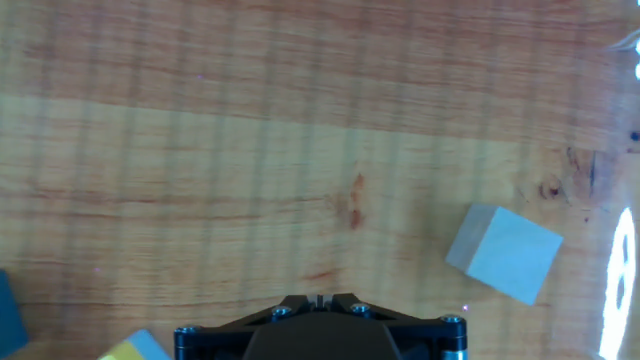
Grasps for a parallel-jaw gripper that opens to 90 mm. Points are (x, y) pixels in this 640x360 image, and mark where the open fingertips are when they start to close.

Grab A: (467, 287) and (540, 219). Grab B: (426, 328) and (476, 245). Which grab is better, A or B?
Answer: A

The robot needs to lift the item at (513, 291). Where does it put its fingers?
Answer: [[482, 301], [517, 201]]

